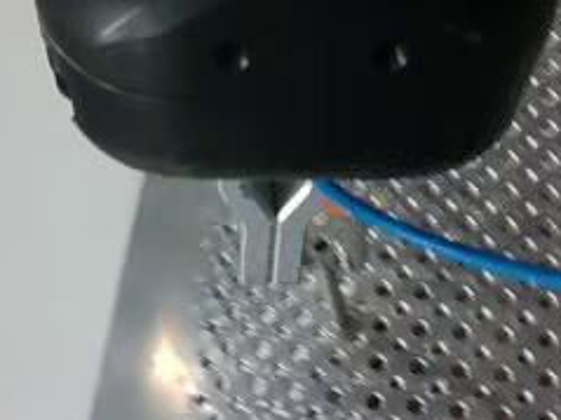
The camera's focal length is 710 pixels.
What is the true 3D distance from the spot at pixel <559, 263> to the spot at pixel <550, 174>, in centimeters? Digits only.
5.0
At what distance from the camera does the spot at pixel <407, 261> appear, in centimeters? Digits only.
39.3
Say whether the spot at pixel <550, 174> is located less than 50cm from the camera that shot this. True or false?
True.
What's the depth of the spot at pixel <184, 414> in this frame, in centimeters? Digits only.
37.7
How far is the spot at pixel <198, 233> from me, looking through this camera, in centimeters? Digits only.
41.8
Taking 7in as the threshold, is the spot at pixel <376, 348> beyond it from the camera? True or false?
True.
